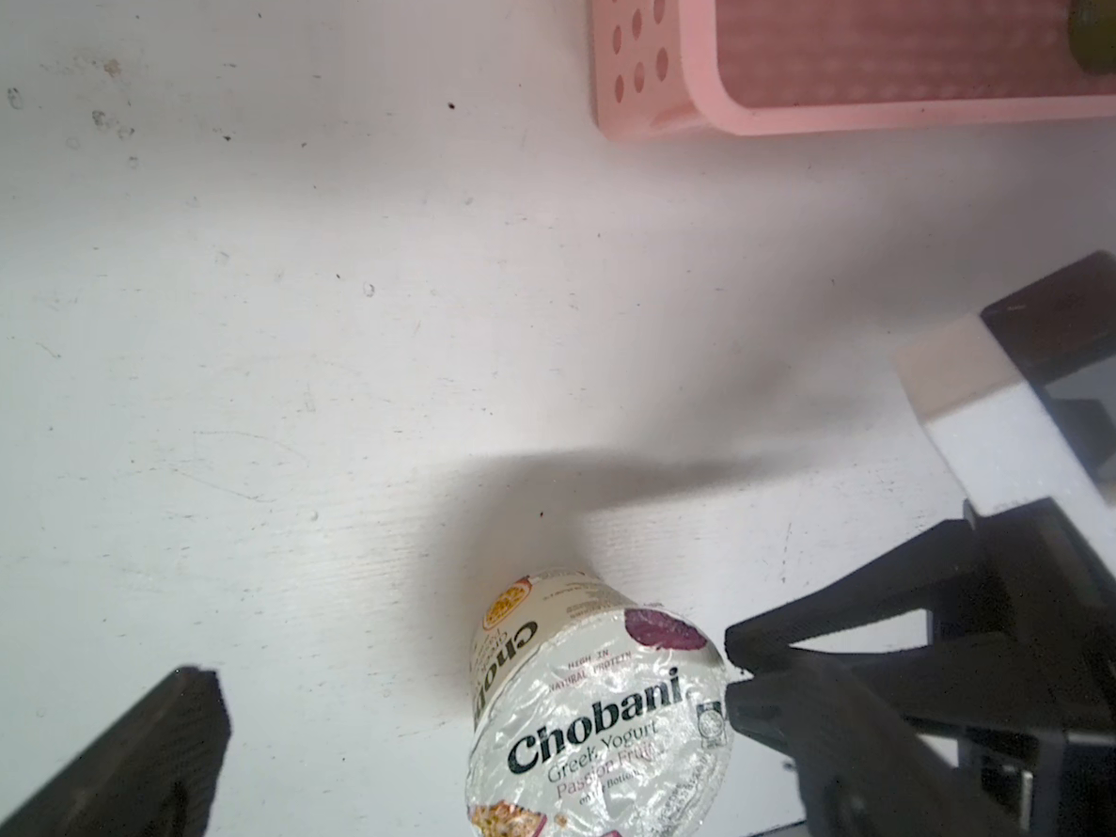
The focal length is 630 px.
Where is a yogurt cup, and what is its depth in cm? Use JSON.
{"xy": [599, 681], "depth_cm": 18.7}
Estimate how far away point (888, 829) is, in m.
0.073
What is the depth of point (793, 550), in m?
0.287
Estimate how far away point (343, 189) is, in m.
0.212
